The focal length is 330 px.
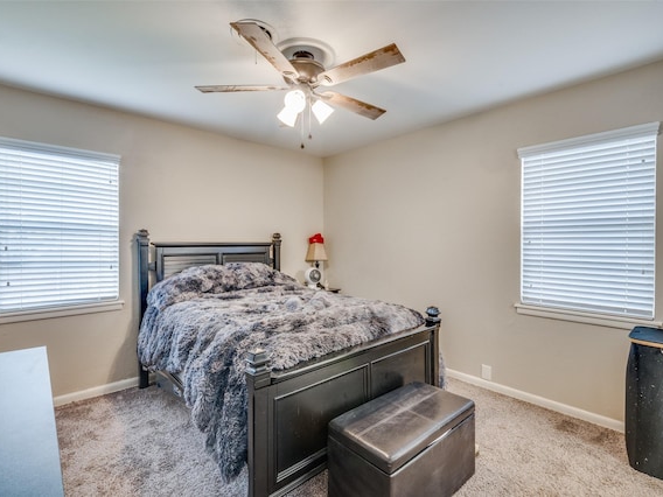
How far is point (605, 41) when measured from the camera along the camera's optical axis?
207cm

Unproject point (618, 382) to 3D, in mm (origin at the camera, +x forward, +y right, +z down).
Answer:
(2472, 2088, 976)

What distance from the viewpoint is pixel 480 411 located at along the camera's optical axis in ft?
8.97

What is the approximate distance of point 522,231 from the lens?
295 cm

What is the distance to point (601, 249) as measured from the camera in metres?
2.56

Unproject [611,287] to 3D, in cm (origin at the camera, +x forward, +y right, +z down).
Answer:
(251, 207, 29)

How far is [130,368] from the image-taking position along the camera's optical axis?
123 inches

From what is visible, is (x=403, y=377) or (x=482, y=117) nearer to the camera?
(x=403, y=377)

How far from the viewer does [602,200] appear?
2550mm

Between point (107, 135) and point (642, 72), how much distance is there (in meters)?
4.30

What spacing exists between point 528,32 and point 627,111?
113cm

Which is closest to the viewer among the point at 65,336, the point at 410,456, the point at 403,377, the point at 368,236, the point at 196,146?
the point at 410,456

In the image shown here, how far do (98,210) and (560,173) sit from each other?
13.2ft

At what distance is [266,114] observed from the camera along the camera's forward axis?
3.13 m

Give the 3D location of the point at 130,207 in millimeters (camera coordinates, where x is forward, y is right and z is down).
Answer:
(3105, -1951, -402)

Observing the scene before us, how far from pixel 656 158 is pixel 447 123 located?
5.37 feet

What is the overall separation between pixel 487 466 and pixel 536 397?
1.10 metres

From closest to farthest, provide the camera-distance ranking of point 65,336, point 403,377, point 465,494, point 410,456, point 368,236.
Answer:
point 410,456 < point 465,494 < point 403,377 < point 65,336 < point 368,236

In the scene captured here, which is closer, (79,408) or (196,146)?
(79,408)

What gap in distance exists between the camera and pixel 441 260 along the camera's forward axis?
3.49m

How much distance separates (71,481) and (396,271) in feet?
10.6

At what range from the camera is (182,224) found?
3.44 meters

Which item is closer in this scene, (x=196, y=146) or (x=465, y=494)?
(x=465, y=494)
